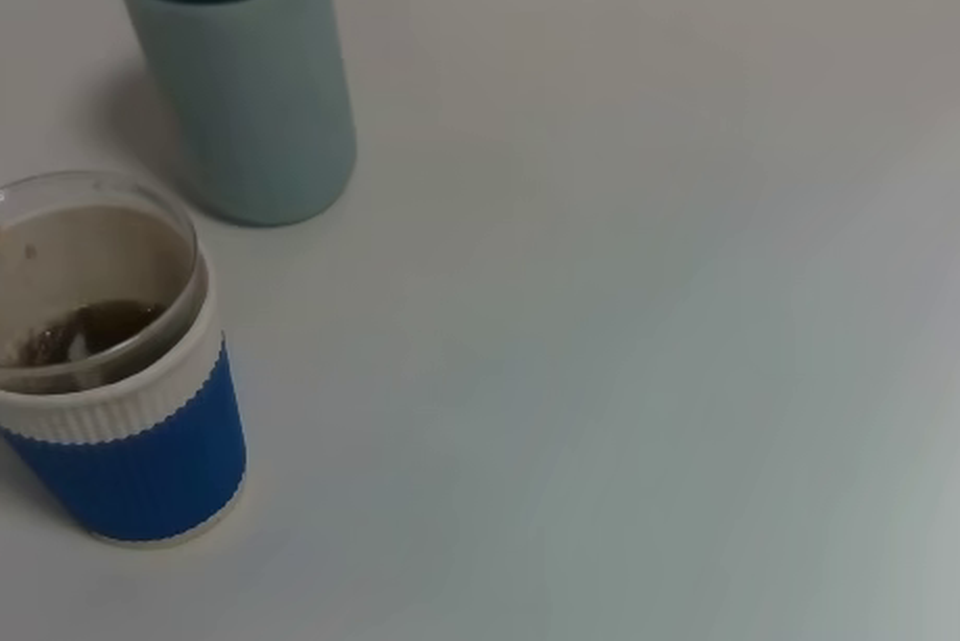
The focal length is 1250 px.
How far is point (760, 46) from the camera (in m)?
0.562
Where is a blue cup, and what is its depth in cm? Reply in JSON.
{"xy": [107, 391], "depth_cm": 31.5}
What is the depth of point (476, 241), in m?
0.476
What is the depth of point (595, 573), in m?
0.389
